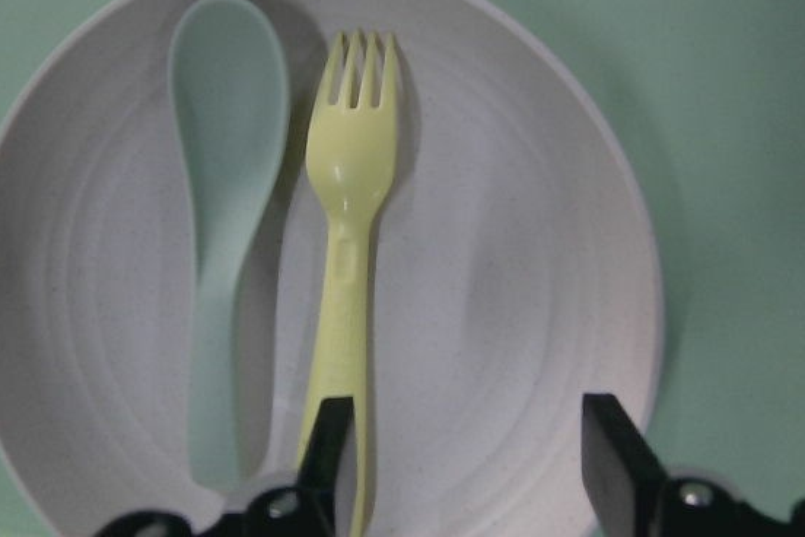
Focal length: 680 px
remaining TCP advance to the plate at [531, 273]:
0.04 metres
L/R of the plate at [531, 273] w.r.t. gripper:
right
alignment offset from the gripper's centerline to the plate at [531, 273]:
right 0.02 metres / up 0.03 metres
